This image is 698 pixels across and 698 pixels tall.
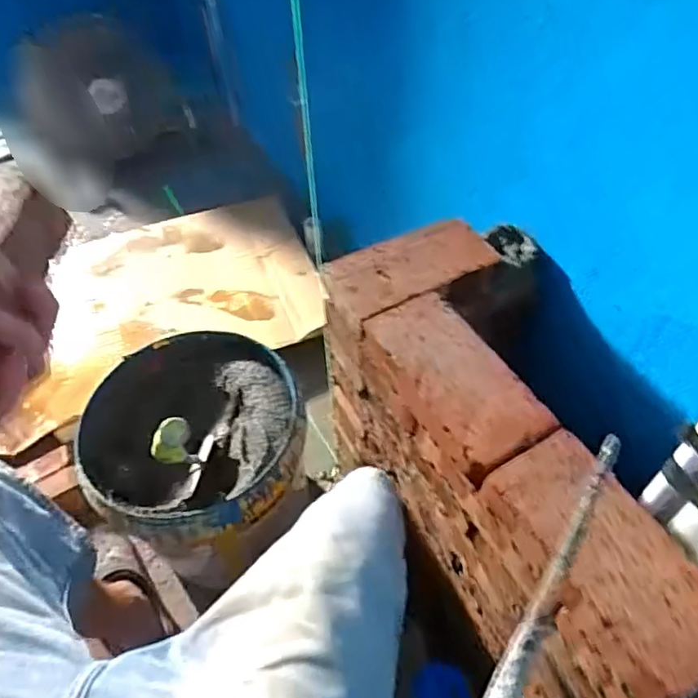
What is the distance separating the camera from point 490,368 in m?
0.637

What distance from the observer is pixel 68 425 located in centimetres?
111.3

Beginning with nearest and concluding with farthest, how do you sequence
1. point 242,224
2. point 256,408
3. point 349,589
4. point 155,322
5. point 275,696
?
1. point 275,696
2. point 349,589
3. point 256,408
4. point 155,322
5. point 242,224

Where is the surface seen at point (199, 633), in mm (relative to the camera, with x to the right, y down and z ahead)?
(-133, 254, 528)

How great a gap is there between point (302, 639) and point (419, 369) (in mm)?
280

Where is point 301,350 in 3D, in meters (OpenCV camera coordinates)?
(-0.101, 0.003, 1.237)

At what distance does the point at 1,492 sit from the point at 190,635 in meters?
0.289

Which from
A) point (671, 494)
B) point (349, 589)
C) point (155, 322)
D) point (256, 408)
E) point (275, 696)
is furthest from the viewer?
point (155, 322)

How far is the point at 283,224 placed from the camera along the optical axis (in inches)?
57.60

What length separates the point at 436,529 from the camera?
761 mm

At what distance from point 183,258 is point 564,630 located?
45.89 inches

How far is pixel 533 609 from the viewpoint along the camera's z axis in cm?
27.6

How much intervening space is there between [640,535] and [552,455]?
10.0 cm

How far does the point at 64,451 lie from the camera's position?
107.5 cm

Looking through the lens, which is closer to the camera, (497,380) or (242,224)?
(497,380)

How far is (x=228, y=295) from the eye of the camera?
4.256ft

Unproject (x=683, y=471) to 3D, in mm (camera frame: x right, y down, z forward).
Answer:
(311, 114, 526)

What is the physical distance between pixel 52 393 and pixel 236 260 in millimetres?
486

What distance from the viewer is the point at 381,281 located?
0.714 metres

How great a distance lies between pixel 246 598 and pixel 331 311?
1.201 ft

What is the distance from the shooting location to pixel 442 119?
0.816 m

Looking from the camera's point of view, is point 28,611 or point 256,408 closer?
point 28,611

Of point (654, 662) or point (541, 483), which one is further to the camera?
point (541, 483)
